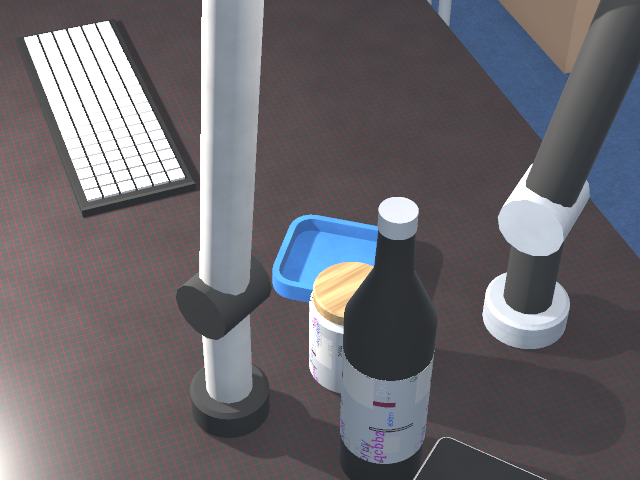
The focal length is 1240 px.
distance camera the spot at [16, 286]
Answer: approximately 1286 millimetres
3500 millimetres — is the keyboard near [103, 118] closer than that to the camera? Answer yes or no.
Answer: yes
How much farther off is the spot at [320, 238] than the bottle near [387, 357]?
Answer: approximately 358 millimetres
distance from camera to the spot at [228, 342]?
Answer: approximately 1075 millimetres
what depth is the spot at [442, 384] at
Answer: approximately 1196 millimetres
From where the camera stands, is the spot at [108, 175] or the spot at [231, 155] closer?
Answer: the spot at [231, 155]
